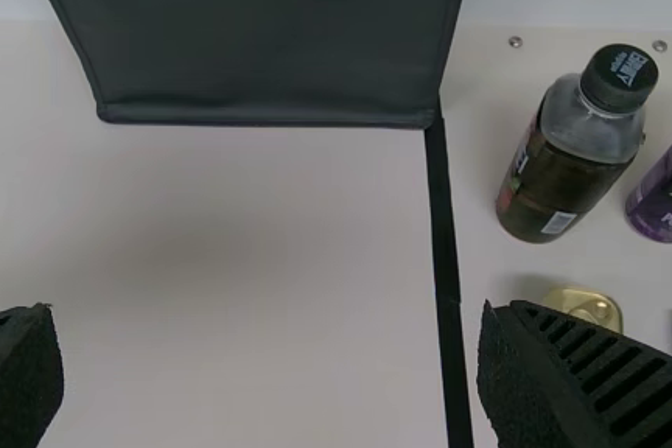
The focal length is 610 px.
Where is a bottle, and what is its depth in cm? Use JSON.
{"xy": [584, 137], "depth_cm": 38.5}
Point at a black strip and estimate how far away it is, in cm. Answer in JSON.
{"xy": [439, 181], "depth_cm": 52.3}
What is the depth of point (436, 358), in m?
0.457
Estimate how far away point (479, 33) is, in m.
0.597
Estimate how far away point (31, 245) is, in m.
0.492
